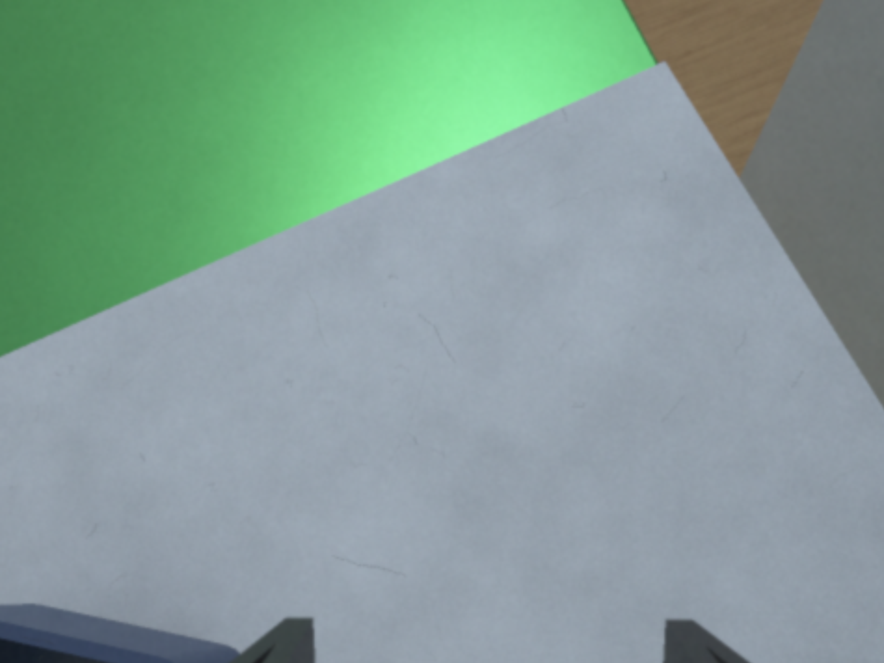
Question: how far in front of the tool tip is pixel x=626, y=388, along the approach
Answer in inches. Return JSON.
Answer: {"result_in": 4.1}

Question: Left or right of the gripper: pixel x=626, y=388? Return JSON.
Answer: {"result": "right"}

